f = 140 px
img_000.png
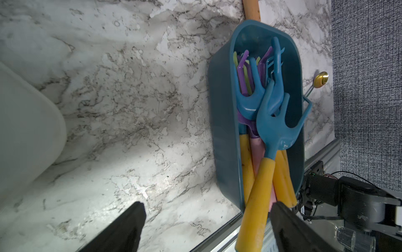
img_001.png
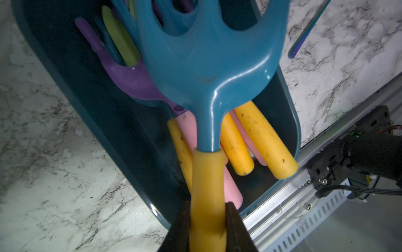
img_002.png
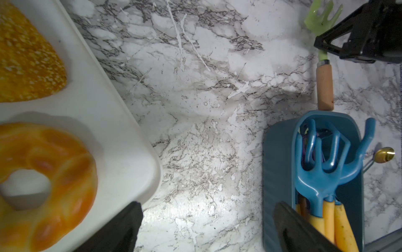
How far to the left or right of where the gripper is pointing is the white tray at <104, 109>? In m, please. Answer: left by 0.111 m
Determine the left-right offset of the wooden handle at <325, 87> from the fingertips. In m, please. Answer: right by 0.194 m
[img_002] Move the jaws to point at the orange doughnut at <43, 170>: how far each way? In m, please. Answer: left by 0.138 m / up by 0.005 m
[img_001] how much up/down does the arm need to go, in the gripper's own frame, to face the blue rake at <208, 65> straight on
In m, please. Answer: up by 0.083 m
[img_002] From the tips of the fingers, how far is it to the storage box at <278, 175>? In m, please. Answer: 0.138 m
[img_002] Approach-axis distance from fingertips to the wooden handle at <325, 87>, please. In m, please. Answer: 0.168 m
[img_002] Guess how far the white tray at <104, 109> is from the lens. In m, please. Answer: 0.154 m
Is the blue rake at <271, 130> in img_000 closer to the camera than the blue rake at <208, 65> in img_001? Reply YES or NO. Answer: NO
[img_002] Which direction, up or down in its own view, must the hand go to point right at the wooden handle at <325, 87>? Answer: up
